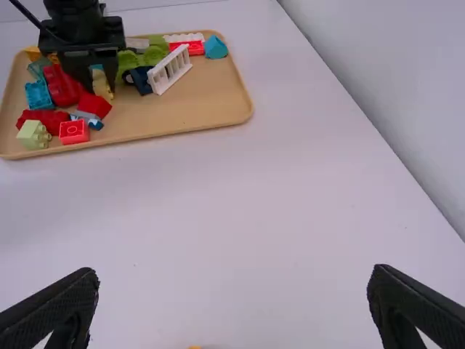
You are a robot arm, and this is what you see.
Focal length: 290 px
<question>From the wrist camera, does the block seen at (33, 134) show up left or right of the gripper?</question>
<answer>Left.</answer>
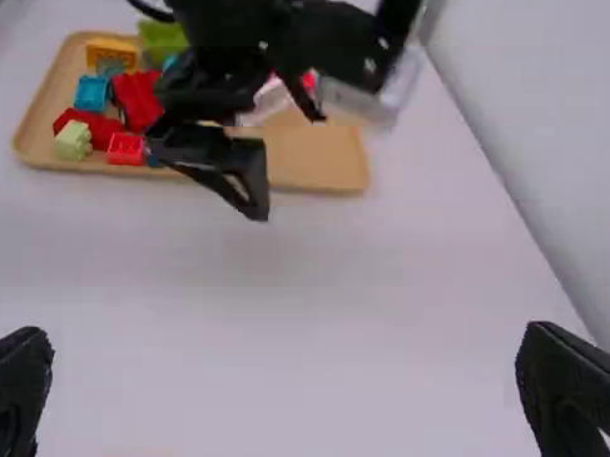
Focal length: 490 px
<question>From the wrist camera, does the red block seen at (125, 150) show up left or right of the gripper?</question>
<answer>Left.</answer>
